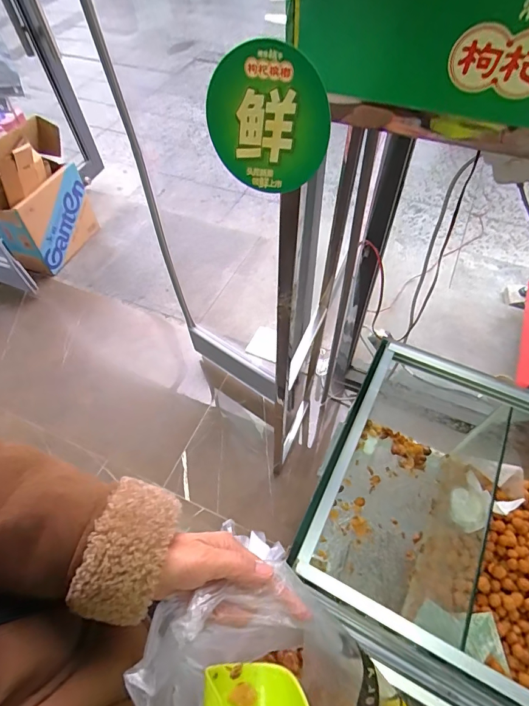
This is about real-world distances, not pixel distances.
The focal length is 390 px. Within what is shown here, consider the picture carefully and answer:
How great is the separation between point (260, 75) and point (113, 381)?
4.553ft

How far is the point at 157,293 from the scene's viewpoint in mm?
1673

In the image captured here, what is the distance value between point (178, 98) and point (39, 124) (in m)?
0.883

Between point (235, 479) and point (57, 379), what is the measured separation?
31.44 inches

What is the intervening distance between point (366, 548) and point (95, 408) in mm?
1183

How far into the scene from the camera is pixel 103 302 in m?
1.653

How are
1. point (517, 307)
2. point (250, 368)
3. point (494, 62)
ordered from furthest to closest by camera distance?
point (517, 307), point (250, 368), point (494, 62)

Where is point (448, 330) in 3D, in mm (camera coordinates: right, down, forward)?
(699, -84, 1481)

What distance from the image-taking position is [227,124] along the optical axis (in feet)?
0.947

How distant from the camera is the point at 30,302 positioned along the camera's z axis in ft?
5.346

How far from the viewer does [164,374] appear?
1474 mm

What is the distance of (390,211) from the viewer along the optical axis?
0.802 meters

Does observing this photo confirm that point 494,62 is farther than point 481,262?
No

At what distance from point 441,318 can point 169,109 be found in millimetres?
1795

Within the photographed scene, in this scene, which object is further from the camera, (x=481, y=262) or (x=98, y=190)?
(x=98, y=190)

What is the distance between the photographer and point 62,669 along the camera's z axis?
302 mm

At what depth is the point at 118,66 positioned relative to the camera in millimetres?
2131

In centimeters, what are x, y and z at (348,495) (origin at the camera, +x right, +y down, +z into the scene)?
(13.4, 22.9, 62.7)

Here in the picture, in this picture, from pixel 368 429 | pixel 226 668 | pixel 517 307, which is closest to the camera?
pixel 226 668

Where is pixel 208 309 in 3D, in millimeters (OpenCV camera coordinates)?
(-223, -174, 1565)

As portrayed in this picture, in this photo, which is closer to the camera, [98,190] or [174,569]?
[174,569]

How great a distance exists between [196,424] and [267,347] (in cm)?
44.1

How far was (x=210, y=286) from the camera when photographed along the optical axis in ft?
5.393
